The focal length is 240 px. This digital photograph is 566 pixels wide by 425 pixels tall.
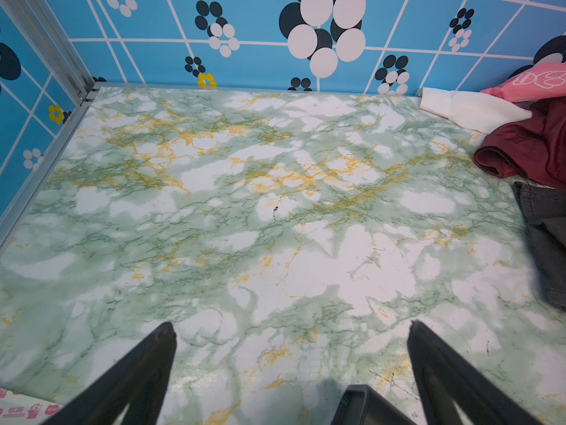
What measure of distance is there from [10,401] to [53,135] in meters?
0.385

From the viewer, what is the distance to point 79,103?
0.455m

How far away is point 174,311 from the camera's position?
0.266m

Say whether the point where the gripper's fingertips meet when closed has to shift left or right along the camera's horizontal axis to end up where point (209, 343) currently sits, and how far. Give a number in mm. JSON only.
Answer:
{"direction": "left", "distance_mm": 76}

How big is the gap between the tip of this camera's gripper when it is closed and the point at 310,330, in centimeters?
18.5

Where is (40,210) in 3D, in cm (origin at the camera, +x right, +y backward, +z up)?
(-31.1, -31.2, 0.3)

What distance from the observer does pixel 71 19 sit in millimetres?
384

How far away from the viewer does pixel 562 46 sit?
442 mm

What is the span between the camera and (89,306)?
0.264 meters

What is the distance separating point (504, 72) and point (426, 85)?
16.4cm

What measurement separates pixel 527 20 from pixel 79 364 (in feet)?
2.659

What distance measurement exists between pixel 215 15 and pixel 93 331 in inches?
17.80

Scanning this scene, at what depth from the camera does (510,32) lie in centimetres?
41.7

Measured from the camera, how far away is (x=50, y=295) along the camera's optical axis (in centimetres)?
26.6

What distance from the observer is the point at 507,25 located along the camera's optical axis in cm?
40.7

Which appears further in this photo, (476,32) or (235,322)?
(476,32)

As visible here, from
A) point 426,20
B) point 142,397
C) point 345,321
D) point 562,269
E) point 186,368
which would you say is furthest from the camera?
point 426,20

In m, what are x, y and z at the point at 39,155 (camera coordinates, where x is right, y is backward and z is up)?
(-0.406, -0.401, 0.090)

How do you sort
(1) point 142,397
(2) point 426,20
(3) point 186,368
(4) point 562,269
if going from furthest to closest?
(2) point 426,20 → (4) point 562,269 → (3) point 186,368 → (1) point 142,397

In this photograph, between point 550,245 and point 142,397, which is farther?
point 550,245

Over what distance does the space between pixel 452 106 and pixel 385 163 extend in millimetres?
211

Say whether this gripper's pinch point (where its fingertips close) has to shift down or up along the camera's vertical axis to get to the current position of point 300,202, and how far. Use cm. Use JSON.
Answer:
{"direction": "up", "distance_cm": 6.0}

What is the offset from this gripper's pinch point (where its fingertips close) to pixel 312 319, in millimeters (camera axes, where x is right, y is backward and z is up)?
(33, -173, -65)

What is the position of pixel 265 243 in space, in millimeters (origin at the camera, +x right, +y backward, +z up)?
(-21, -309, -36)

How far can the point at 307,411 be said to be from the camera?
23.3cm

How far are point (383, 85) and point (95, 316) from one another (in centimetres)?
59.4

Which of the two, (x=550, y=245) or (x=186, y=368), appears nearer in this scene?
(x=186, y=368)
